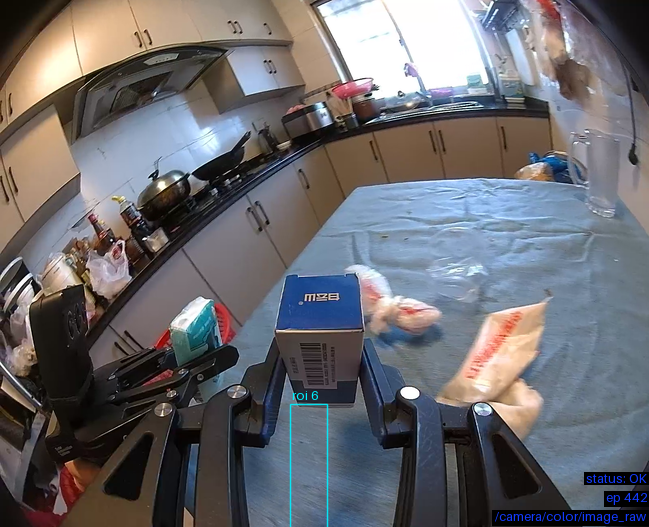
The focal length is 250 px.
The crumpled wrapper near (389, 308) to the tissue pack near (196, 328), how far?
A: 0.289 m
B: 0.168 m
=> B: 0.168 m
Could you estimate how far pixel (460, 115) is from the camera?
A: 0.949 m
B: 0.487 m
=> A: 0.949 m
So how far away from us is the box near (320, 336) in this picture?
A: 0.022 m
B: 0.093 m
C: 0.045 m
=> B: 0.093 m
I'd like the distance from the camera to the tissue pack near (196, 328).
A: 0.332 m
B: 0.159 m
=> B: 0.159 m
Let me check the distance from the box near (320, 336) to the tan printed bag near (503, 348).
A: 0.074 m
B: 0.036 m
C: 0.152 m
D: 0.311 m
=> C: 0.152 m
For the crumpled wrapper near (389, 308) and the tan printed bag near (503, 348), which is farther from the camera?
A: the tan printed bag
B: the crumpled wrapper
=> B: the crumpled wrapper
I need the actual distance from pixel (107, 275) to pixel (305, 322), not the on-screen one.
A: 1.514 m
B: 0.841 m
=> B: 0.841 m
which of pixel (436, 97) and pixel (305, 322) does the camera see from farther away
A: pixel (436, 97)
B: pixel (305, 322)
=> A: pixel (436, 97)
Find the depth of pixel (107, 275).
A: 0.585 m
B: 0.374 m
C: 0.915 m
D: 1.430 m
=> A: 0.585 m
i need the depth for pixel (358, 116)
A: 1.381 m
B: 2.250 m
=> A: 1.381 m
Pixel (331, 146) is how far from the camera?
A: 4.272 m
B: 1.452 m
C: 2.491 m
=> B: 1.452 m
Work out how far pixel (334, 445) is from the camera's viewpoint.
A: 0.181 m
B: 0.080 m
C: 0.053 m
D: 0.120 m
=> A: 0.181 m
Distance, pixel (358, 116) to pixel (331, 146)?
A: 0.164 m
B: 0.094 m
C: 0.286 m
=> C: 0.286 m
